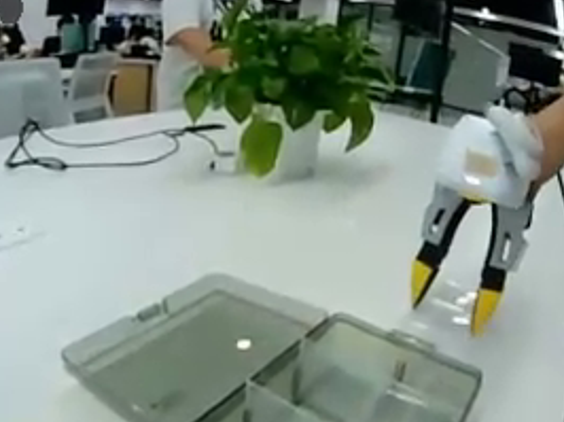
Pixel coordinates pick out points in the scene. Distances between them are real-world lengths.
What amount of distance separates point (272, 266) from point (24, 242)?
0.291 metres

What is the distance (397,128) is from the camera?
1.521 m

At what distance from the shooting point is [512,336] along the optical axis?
1.222 feet

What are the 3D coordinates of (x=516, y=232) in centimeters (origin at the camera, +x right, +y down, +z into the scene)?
(19.8, 1.5, 34.2)

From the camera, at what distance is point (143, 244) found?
0.482 m

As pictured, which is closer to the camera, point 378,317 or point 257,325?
point 257,325

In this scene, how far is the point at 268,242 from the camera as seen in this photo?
519 mm

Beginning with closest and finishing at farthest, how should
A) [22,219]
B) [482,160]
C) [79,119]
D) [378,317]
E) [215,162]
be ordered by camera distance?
1. [482,160]
2. [378,317]
3. [22,219]
4. [215,162]
5. [79,119]

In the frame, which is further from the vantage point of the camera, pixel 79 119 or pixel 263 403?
pixel 79 119

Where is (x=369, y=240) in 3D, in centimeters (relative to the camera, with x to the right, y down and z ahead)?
(11.1, 3.7, 55.4)

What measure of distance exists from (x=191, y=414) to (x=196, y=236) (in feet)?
0.995

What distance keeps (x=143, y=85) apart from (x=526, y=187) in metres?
4.537

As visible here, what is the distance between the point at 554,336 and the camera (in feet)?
1.235

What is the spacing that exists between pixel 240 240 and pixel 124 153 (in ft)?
1.470

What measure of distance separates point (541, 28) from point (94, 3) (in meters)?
5.240

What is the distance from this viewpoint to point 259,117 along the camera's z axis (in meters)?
0.695

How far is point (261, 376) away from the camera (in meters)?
0.250

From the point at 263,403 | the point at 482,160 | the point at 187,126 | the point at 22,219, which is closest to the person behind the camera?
the point at 263,403

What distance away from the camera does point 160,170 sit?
0.747 metres

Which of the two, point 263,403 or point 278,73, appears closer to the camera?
point 263,403

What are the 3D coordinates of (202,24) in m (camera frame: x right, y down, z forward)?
(-0.296, -0.682, 1.512)

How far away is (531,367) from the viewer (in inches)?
12.84

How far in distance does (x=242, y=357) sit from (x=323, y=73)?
0.501 metres
